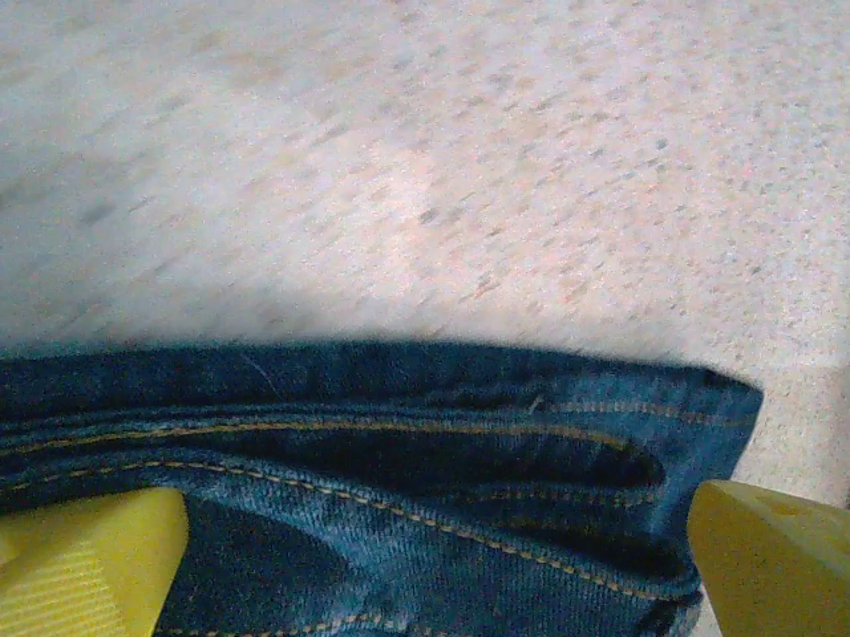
### Relative to the gripper, how far over to the left or right is the stitched waistband at pixel x=399, y=458?
Left 0.3 in

### how far do the fingers have to go forward to get to the stitched waistband at pixel x=399, y=458
Approx. 1.1 in

